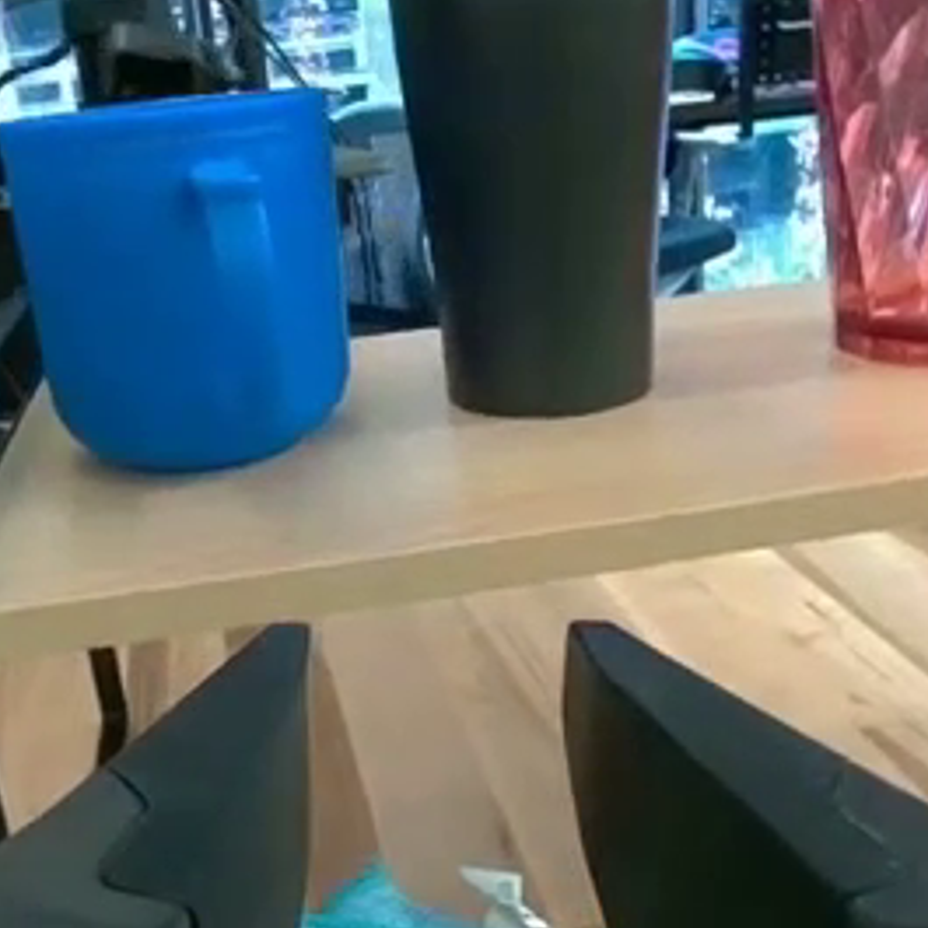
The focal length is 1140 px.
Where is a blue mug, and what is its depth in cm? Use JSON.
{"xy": [180, 274], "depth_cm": 26.5}
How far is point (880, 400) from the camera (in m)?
0.299
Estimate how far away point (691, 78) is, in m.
2.587
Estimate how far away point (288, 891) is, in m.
0.085
